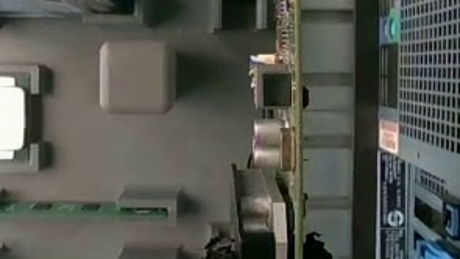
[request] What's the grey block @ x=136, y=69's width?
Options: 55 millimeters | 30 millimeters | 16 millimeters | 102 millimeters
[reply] 30 millimeters
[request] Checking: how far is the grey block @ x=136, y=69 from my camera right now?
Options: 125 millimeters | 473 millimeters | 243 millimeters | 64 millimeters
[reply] 243 millimeters
